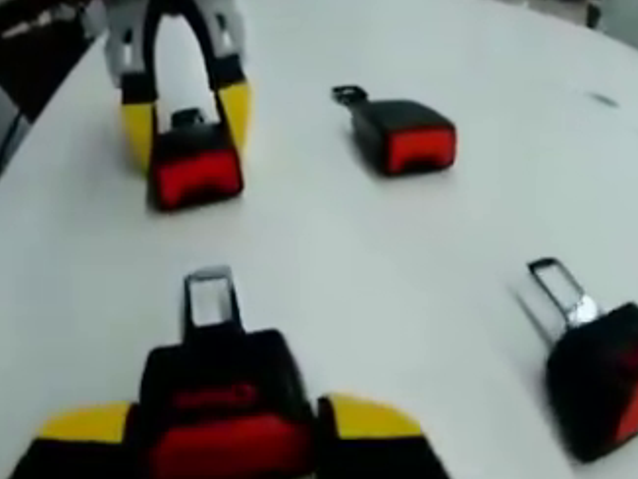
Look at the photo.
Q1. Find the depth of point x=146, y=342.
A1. 14.9cm.

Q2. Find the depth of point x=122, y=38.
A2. 22.6cm.

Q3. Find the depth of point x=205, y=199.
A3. 21.9cm.

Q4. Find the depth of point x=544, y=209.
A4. 21.4cm.

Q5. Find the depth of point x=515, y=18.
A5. 77.1cm.

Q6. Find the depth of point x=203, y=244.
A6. 19.6cm.

